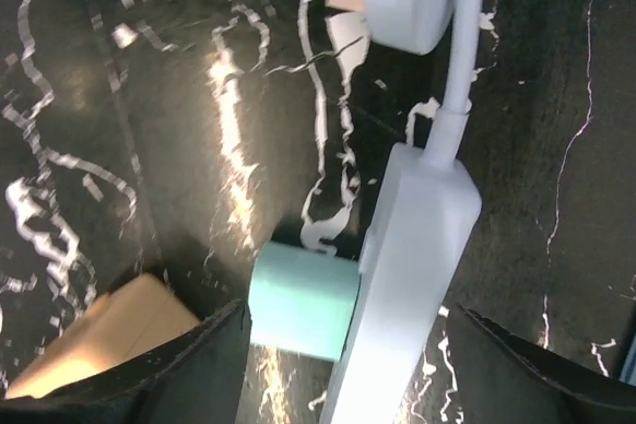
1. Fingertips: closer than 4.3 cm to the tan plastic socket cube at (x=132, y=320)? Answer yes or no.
no
